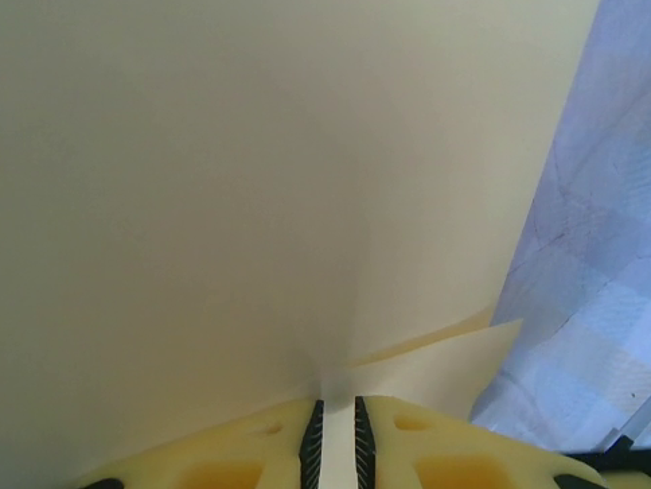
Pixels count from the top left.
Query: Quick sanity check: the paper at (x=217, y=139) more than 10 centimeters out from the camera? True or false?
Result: False.
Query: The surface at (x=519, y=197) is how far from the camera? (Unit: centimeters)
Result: 10 centimeters.
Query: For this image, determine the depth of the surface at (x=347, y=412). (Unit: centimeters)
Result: 10 centimeters.
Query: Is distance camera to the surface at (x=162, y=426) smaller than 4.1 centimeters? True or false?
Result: False.
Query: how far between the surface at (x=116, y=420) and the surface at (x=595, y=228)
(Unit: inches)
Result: 5 inches.
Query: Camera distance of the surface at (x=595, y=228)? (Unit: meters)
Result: 0.15 meters.
